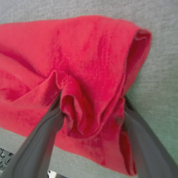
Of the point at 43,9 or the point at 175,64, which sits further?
the point at 43,9

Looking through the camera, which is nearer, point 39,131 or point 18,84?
point 39,131

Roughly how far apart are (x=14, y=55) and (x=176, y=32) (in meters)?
0.143

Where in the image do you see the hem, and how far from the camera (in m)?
(137, 49), 0.078 m

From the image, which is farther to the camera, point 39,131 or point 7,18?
point 7,18

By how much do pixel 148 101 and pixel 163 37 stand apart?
4.0 cm

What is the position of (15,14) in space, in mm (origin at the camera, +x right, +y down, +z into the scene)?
(-80, -81, 127)

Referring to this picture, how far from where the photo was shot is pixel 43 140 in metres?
0.065

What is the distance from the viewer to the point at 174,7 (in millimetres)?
65

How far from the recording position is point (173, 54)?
6.8cm

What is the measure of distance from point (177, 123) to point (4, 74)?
6.69 inches

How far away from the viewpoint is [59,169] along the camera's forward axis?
0.445ft

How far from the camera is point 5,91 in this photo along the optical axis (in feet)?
0.450

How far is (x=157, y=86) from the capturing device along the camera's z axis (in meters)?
0.076

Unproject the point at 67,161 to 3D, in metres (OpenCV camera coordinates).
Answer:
(-0.023, 0.076, 0.127)

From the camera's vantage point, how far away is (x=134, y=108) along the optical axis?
8.3cm

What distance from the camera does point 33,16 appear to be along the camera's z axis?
0.115m

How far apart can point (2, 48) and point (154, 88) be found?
0.158m
